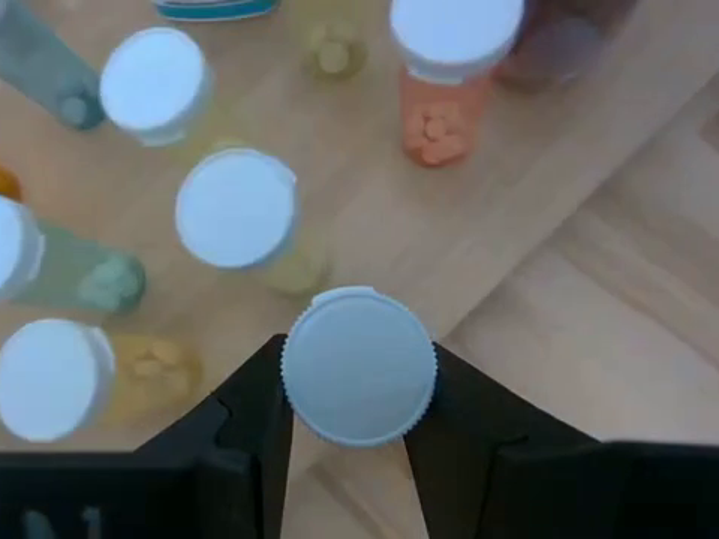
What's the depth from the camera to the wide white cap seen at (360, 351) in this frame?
3.3 in
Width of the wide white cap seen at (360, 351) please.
1.0 in
